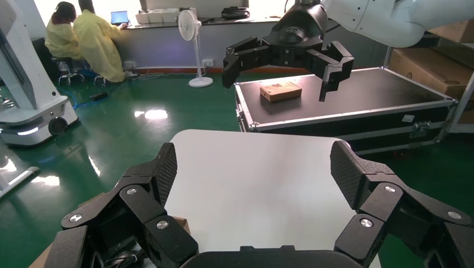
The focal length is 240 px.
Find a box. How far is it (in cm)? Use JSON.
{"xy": [279, 91], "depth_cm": 168.9}
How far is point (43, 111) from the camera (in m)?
2.296
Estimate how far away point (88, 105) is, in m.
2.959
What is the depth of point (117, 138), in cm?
238.8
